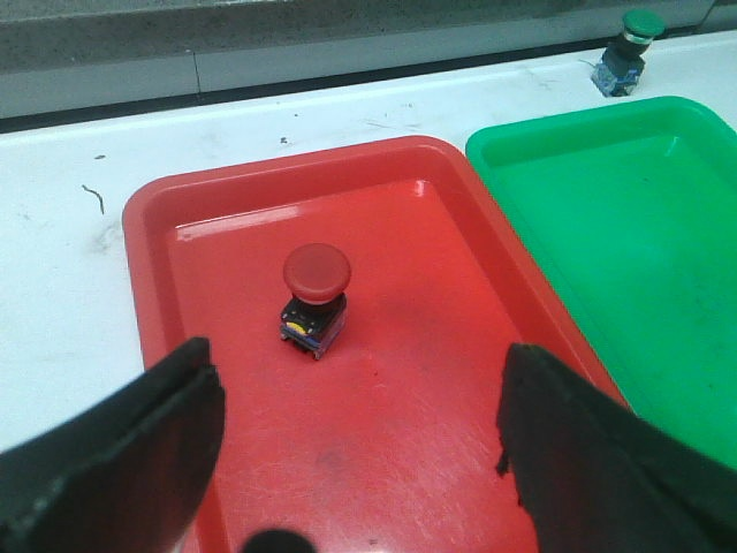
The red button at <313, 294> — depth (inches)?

~12.2in

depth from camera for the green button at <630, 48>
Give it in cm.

~55.0cm

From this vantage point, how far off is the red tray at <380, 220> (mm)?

~443mm

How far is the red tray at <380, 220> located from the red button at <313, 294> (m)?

~0.147m

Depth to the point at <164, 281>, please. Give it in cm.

~37.1cm

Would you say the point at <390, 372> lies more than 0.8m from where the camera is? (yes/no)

no

